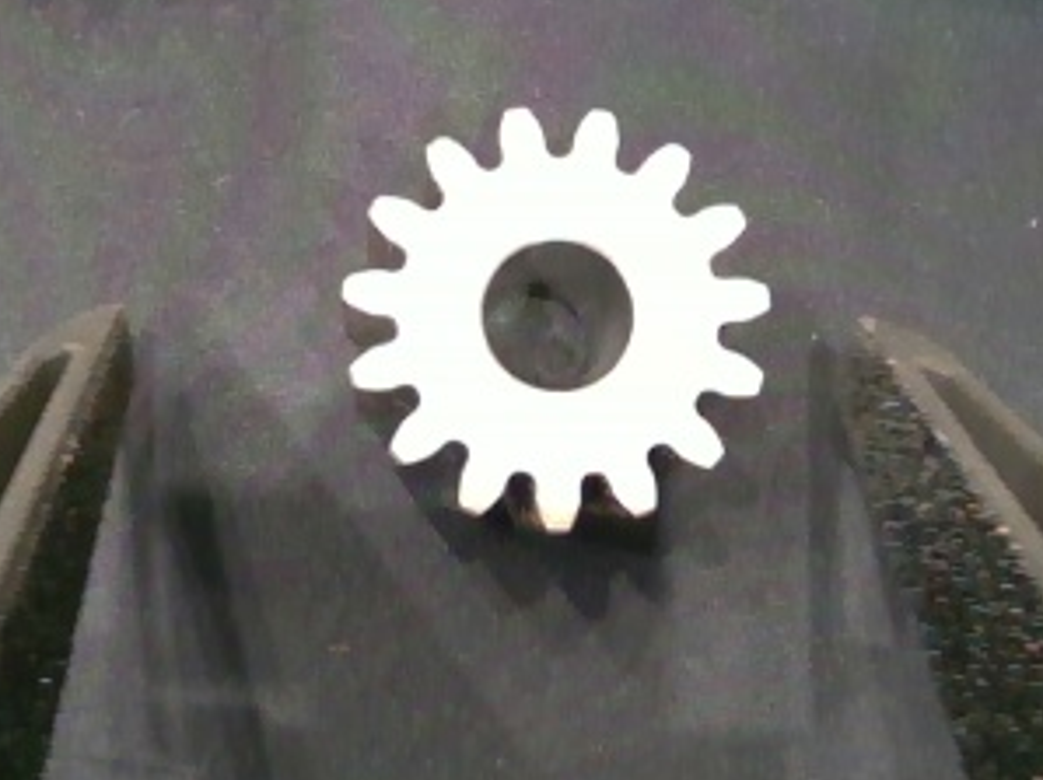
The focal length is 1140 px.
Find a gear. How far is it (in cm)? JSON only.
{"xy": [544, 211], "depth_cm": 10.9}
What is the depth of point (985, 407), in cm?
10.5
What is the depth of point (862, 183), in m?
0.14
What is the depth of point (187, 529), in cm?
13.2
